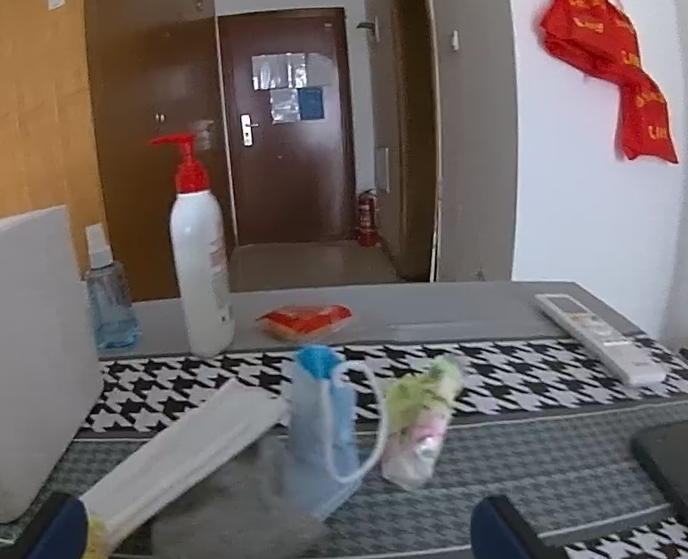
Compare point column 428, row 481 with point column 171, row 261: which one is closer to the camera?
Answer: Point column 428, row 481.
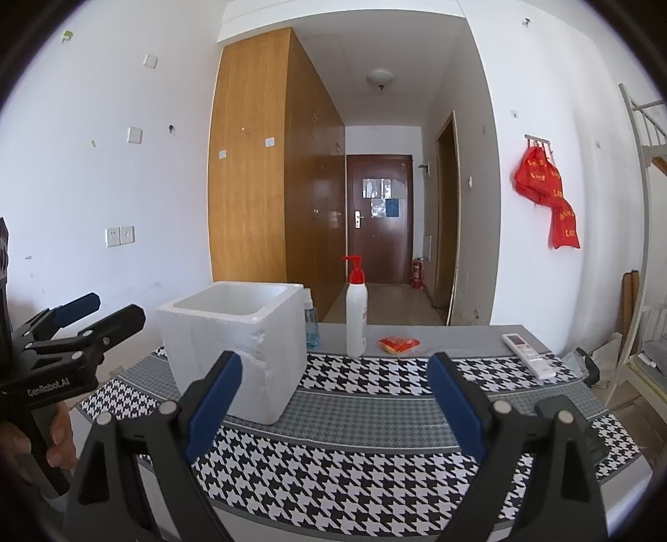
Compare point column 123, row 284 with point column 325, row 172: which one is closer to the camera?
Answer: Point column 123, row 284.
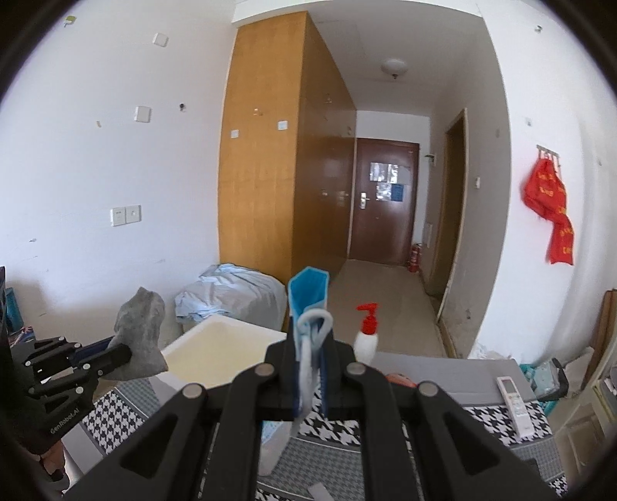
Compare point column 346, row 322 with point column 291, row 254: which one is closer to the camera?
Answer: Point column 291, row 254.
